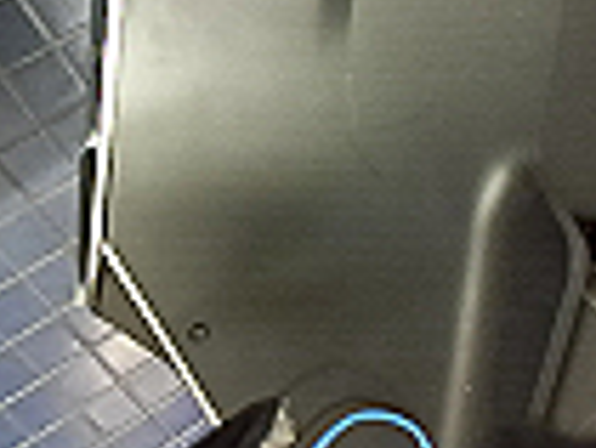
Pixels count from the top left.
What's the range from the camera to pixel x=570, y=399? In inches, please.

Maybe 10.0 inches.

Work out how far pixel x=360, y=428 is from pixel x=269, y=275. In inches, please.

It comes to 4.0 inches.

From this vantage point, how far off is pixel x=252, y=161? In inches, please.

About 9.3 inches from the camera.

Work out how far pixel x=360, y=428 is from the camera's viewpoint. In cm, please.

Roughly 27.2 centimeters from the viewpoint.

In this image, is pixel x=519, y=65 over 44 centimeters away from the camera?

Nope.

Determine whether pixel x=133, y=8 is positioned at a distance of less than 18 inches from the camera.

Yep.

